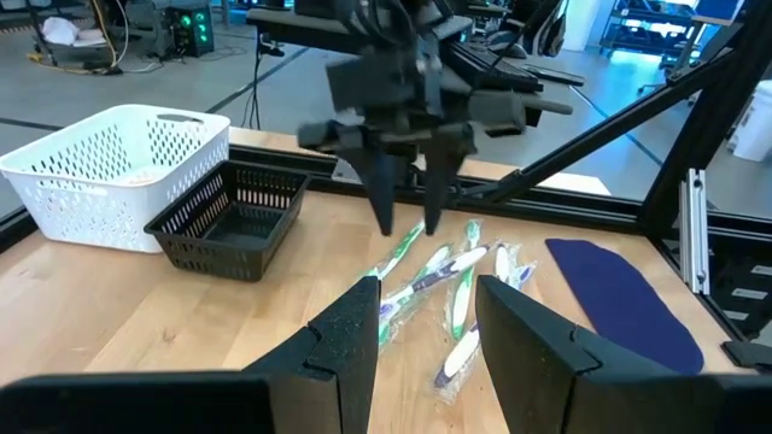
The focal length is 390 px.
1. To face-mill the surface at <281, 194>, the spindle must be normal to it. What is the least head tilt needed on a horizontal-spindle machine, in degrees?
12
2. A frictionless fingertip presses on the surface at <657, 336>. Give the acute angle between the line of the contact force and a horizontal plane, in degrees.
89
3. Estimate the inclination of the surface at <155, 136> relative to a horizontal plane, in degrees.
83
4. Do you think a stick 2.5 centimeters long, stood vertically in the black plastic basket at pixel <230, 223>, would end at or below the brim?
yes
